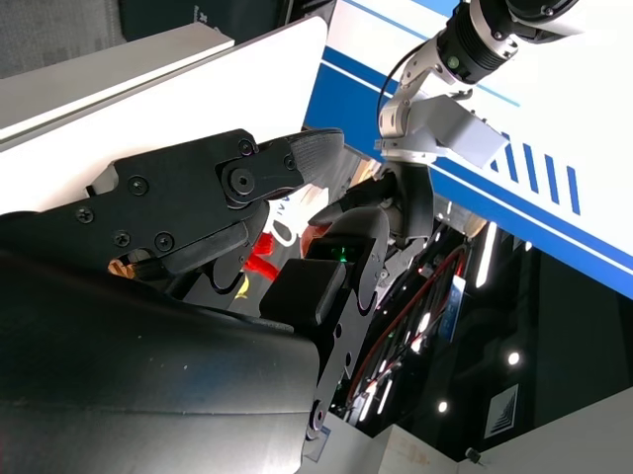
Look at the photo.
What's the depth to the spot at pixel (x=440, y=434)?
About 3.52 meters.
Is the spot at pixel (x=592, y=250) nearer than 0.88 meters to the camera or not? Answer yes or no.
no
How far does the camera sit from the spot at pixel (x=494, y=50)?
Somewhere near 0.36 meters.
